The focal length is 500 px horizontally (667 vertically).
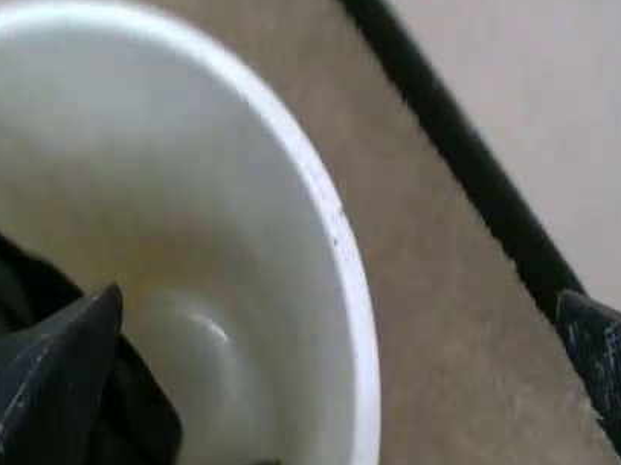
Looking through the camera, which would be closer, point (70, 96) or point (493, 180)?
point (70, 96)

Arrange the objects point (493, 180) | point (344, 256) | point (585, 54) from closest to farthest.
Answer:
point (344, 256)
point (585, 54)
point (493, 180)

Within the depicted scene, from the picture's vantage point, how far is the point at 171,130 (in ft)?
0.830

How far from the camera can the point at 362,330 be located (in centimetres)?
20.0

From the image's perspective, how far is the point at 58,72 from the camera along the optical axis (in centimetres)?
23.1

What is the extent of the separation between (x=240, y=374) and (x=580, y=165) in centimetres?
28.5

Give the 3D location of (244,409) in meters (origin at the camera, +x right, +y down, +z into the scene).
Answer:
(-0.051, 0.102, 0.370)

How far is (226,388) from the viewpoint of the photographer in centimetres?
37.6

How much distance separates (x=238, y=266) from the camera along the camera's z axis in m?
0.317

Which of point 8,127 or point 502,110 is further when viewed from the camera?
point 502,110

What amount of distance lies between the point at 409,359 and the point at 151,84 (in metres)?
0.326

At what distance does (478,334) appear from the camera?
0.488 meters

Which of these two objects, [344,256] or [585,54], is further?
[585,54]

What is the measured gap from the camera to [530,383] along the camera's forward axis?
0.475 meters

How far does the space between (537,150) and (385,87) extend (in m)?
0.184

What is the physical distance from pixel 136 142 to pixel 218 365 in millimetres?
164

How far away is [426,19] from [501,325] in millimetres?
229

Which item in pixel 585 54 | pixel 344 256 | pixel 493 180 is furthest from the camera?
pixel 493 180

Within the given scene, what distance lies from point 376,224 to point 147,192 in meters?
0.280

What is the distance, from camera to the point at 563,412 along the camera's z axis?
46.9 cm

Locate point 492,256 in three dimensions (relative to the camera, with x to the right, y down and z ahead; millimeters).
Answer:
(181, 19, 509)

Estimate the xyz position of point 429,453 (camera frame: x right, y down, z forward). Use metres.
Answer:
(0.109, 0.153, 0.452)

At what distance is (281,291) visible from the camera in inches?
11.39
